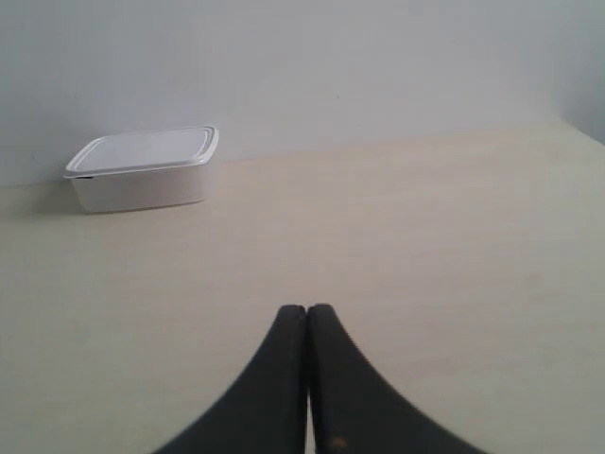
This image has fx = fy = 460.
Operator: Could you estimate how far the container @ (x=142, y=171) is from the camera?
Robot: 59.7 centimeters
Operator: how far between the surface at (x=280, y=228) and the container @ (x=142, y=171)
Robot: 19.9 centimeters
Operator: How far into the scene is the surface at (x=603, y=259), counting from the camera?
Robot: 43.1 centimeters
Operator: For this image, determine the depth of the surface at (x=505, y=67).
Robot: 68.1 centimeters
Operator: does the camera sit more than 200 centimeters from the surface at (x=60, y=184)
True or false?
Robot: false
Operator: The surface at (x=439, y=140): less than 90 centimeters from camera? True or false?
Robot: true
